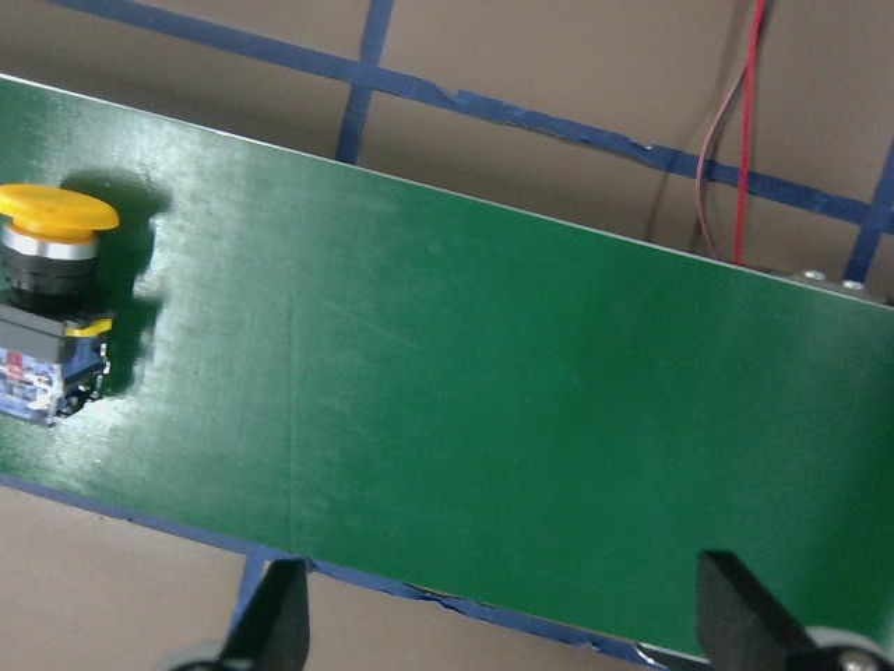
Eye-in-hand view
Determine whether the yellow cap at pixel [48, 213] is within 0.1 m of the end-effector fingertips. no
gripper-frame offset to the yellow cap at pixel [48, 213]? left by 0.146 m; up by 0.092 m; forward by 0.065 m
